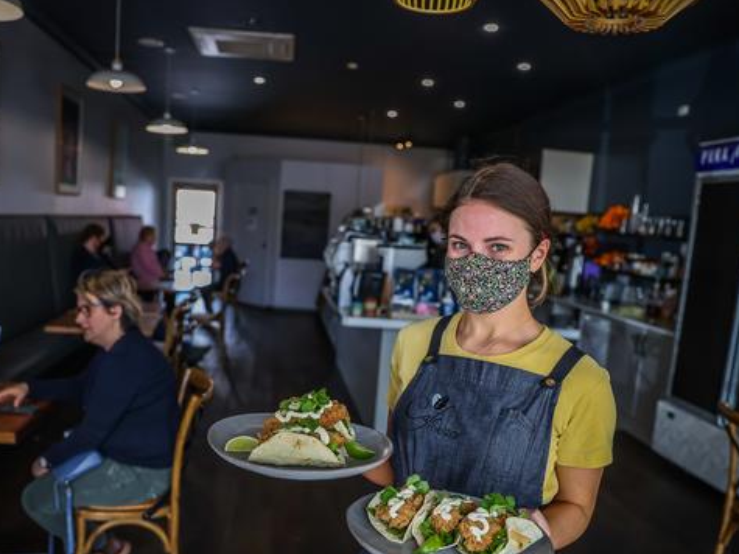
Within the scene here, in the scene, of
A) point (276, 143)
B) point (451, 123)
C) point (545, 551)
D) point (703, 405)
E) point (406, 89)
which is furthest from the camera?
point (276, 143)

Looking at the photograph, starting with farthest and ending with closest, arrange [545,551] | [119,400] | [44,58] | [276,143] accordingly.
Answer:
[276,143] > [44,58] > [119,400] > [545,551]

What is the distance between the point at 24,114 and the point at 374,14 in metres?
3.17

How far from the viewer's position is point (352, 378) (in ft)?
19.4

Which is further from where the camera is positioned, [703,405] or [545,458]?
[703,405]

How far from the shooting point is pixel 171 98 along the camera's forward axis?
9533 millimetres

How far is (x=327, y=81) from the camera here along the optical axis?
7679 mm

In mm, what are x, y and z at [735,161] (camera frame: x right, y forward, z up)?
(2341, 4359, 745)

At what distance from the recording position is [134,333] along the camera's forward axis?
2481 mm

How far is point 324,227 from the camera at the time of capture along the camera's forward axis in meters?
11.5

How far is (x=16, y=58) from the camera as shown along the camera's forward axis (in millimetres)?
5239

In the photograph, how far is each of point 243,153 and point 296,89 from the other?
493 cm

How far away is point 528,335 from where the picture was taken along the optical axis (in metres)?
1.32

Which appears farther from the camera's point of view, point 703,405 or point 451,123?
point 451,123

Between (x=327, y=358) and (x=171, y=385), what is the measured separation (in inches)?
197

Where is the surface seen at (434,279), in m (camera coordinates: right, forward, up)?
(0.49, 4.95, -0.02)

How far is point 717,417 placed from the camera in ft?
14.5

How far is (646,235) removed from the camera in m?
5.92

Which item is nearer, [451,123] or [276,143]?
[451,123]

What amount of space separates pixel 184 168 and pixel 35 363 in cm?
876

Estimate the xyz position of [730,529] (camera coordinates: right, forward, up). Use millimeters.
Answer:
(1593, 2994, -1121)

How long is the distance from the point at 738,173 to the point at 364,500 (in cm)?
407

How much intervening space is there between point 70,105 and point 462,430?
6.86 metres
